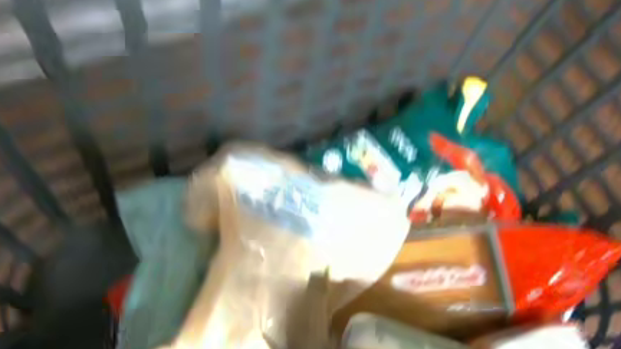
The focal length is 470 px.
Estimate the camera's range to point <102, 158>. 10.7 inches
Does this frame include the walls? Yes
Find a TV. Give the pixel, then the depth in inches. No TV in this image
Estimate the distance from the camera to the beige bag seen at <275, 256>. 9.0 inches
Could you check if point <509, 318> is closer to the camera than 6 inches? No
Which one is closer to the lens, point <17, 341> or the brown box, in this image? Point <17, 341>
